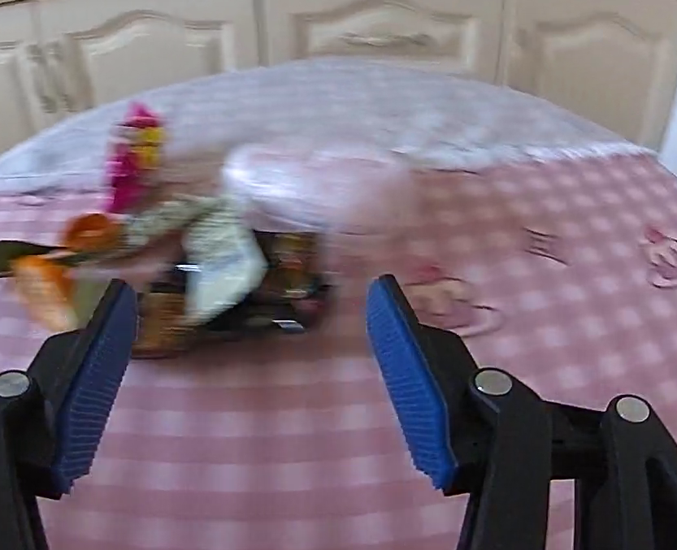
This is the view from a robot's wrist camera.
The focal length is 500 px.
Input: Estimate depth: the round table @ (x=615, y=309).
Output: 234 mm
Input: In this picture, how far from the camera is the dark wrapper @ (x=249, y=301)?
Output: 215 mm
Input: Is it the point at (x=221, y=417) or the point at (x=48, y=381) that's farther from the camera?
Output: the point at (x=221, y=417)
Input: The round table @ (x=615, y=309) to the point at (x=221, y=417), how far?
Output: 196 mm
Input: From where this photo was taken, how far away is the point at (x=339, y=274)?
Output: 257 mm
